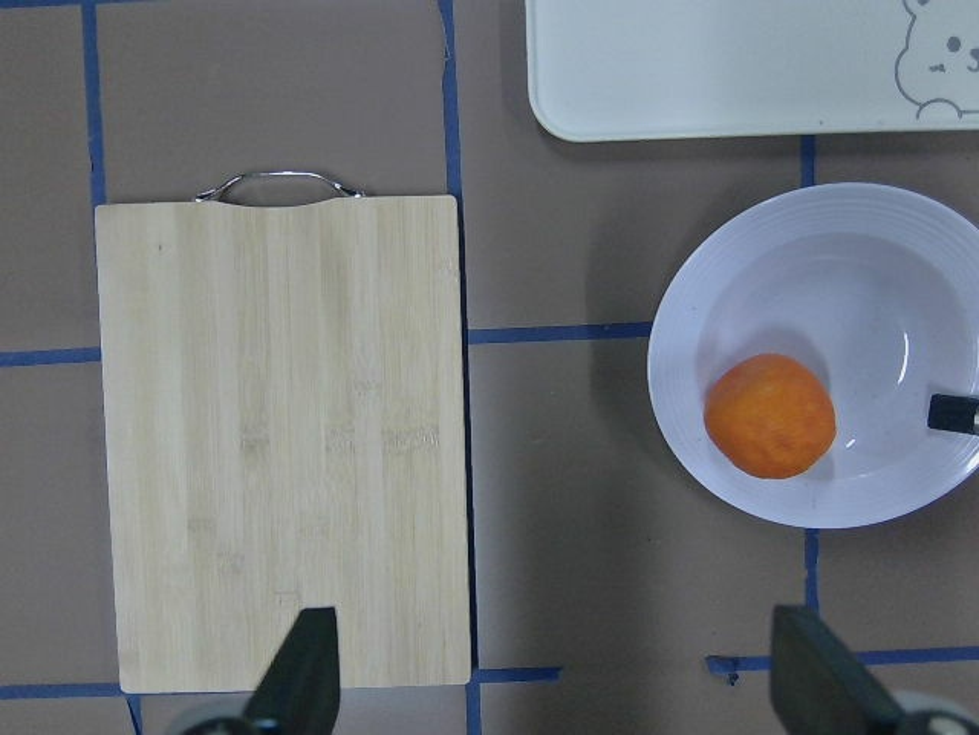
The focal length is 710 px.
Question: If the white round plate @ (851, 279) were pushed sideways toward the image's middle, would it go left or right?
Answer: Left

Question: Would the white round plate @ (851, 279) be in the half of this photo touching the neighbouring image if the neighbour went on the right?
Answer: Yes

